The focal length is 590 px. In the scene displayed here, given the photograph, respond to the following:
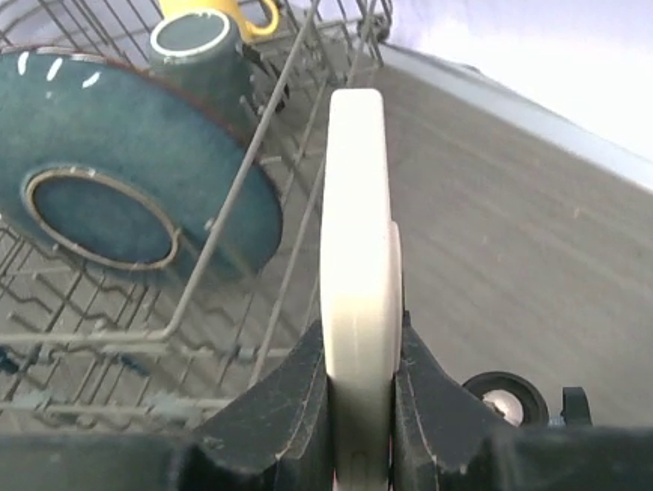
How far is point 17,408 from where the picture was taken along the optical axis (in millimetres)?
380

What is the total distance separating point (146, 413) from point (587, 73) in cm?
40.3

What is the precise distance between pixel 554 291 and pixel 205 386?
0.261 m

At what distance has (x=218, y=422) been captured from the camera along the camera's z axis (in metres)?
0.085

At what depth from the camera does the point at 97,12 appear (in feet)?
2.465

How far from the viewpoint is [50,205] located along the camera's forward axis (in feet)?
1.214

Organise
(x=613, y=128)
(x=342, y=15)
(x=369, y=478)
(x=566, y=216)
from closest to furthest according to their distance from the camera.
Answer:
(x=369, y=478) → (x=566, y=216) → (x=613, y=128) → (x=342, y=15)

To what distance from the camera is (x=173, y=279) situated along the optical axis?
0.409 metres

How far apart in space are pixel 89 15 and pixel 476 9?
18.97 inches

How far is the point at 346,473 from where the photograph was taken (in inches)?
4.87

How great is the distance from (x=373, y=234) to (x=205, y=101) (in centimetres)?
46.2

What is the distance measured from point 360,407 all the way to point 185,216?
26.2 cm

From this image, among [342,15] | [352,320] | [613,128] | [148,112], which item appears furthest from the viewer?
[342,15]

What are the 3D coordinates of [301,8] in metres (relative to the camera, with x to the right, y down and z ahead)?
(-0.028, -0.276, 0.701)

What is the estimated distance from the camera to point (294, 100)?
614 millimetres

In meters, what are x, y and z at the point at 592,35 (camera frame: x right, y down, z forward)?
(0.198, -0.156, 0.427)

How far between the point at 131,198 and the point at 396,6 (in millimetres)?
425

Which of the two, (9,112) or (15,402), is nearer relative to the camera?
(9,112)

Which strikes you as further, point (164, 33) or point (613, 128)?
point (164, 33)

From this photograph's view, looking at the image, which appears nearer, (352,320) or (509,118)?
(352,320)

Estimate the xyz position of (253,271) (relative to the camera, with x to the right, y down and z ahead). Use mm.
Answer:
(-49, 18, 409)

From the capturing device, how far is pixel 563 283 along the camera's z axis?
0.390 meters

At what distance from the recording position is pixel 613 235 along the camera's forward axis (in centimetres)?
40.0
